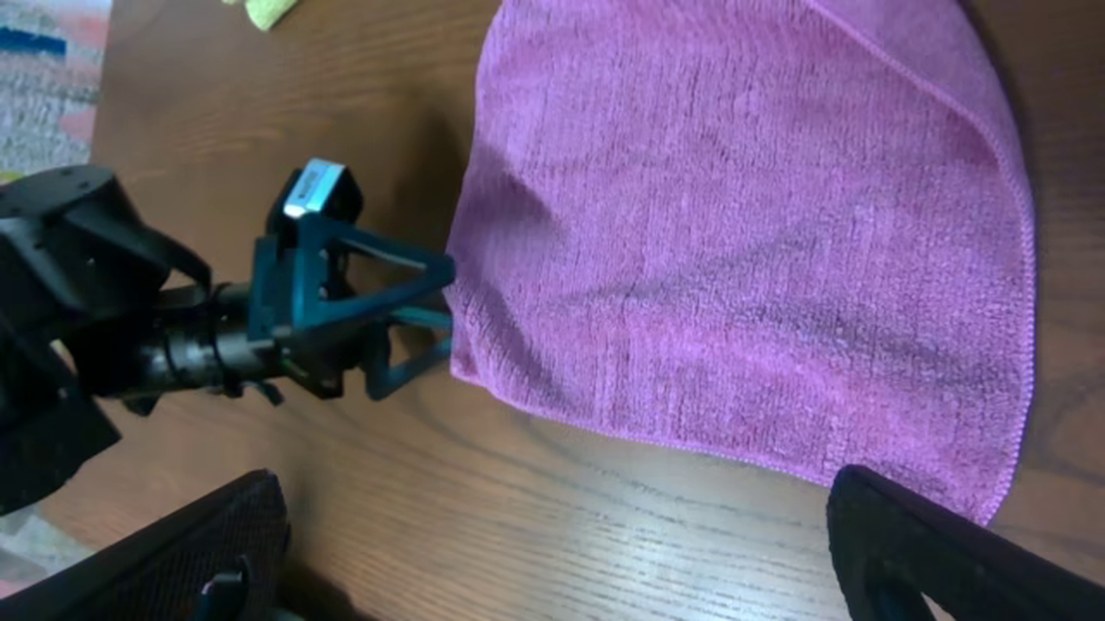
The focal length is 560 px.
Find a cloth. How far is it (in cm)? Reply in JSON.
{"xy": [743, 294], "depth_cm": 27.0}
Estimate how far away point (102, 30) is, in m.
1.01
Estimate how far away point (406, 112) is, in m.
0.42
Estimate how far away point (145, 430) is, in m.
0.62
